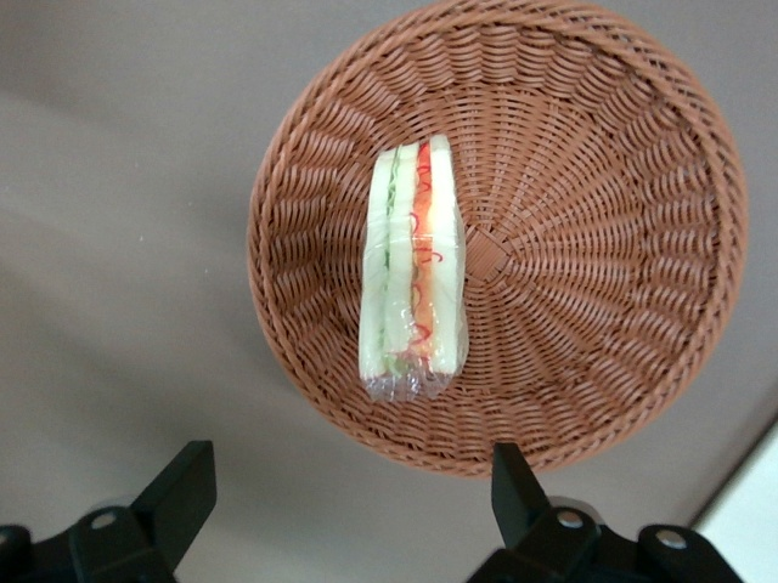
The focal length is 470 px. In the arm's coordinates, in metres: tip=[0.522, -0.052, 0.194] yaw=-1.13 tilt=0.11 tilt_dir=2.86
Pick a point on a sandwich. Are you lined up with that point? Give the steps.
Sandwich: pixel (412, 271)
Going straight down, the gripper lands at: (375, 374)
Gap right in the picture: about 0.017 m
Gap up in the picture: about 0.045 m
Picture right, in the arm's axes = (cos(yaw), sin(yaw)) = (cos(-1.13), sin(-1.13)) = (0.427, -0.904)
Picture up, in the arm's axes = (-sin(yaw), cos(yaw)) = (0.904, 0.427)
Move = gap right * picture right + gap up * picture up = 0.017 * (0.427, -0.904) + 0.045 * (0.904, 0.427) = (0.048, 0.004) m
New position = tip + move = (0.522, -0.052) + (0.048, 0.004) = (0.570, -0.048) m
Length of the move = sqrt(0.048^2 + 0.004^2) = 0.048 m
Lined up (within 0.02 m)? 0.048 >= 0.02, so no
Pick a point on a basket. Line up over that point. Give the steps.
Basket: pixel (607, 157)
Going straight down, the gripper lands at: (375, 374)
Gap right in the picture: about 0.138 m
Gap up in the picture: about 0.103 m
Picture right, in the arm's axes = (cos(yaw), sin(yaw)) = (cos(-1.13), sin(-1.13)) = (0.427, -0.904)
Picture up, in the arm's axes = (-sin(yaw), cos(yaw)) = (0.904, 0.427)
Move = gap right * picture right + gap up * picture up = 0.138 * (0.427, -0.904) + 0.103 * (0.904, 0.427) = (0.152, -0.081) m
New position = tip + move = (0.522, -0.052) + (0.152, -0.081) = (0.674, -0.133) m
Length of the move = sqrt(0.152^2 + (-0.081)^2) = 0.172 m
Lined up before the move (within 0.02 m)? 0.172 >= 0.02, so no
